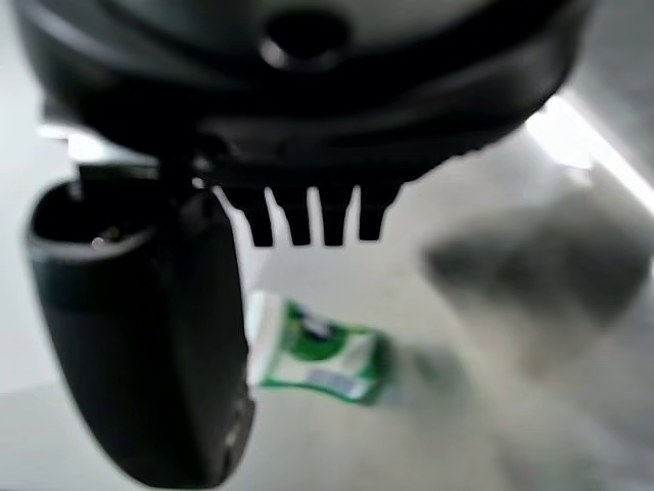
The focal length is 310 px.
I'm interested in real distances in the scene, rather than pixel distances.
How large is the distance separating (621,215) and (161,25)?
0.174 meters

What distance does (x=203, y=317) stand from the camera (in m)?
0.071

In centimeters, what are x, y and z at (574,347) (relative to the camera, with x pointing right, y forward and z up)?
(10.0, 12.4, -3.7)

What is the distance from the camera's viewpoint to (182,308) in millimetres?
63

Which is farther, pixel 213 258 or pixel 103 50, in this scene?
pixel 213 258

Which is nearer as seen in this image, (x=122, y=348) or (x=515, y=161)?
(x=122, y=348)

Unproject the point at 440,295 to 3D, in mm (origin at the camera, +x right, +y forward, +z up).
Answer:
(62, 165, -21)

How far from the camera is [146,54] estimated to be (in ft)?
0.152

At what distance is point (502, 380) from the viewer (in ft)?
0.441

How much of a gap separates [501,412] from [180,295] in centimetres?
13.7

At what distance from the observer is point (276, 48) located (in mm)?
49

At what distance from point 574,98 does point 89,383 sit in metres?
0.223

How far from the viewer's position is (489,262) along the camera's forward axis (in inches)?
6.12

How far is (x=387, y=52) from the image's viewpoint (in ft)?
0.167

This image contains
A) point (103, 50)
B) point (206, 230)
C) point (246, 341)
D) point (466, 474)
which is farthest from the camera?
point (466, 474)

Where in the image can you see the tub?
(322, 359)

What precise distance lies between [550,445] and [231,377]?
0.123 m

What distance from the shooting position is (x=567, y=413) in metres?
0.119
